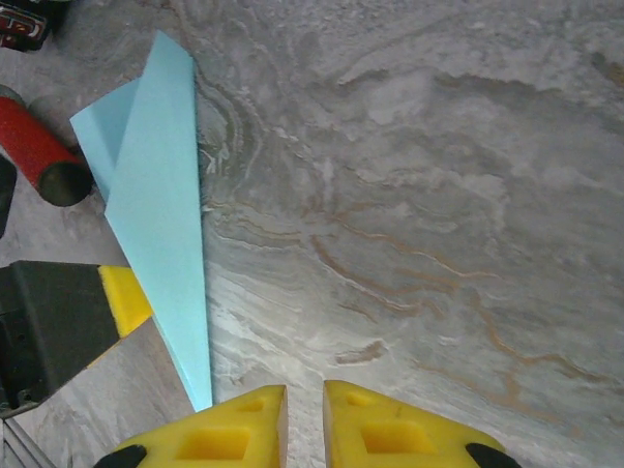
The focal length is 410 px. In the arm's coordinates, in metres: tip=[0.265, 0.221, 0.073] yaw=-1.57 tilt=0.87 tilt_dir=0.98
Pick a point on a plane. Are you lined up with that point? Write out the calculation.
Plane: at (160, 208)
Where the gripper would land, going straight down: (426, 353)
Error right in the image ≈ -0.140 m
Error up in the image ≈ 0.058 m
Image right, in the arm's axes = (cos(yaw), sin(yaw)) = (cos(-1.57), sin(-1.57)) = (0.001, -1.000)
Image up, in the arm's axes = (-sin(yaw), cos(yaw)) = (1.000, 0.001)
Move = error right · image right + error up · image up = -0.140 · (0.001, -1.000) + 0.058 · (1.000, 0.001) = (0.058, 0.140) m
Goal = tip + move = (0.265, 0.221) + (0.058, 0.140) = (0.323, 0.361) m
Distance to move = √(0.058² + 0.140²) = 0.152 m
Lined up (within 0.02 m)? 0.152 ≥ 0.02, so no
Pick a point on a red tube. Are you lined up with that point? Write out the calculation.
Red tube: at (26, 141)
Where the gripper would land, going straight down: (426, 353)
Error right in the image ≈ -0.331 m
Error up in the image ≈ 0.129 m
Image right, in the arm's axes = (cos(yaw), sin(yaw)) = (cos(-1.57), sin(-1.57)) = (0.001, -1.000)
Image up, in the arm's axes = (-sin(yaw), cos(yaw)) = (1.000, 0.001)
Move = error right · image right + error up · image up = -0.331 · (0.001, -1.000) + 0.129 · (1.000, 0.001) = (0.129, 0.331) m
Goal = tip + move = (0.265, 0.221) + (0.129, 0.331) = (0.394, 0.552) m
Distance to move = √(0.129² + 0.331²) = 0.355 m
Lined up (within 0.02 m)? 0.355 ≥ 0.02, so no
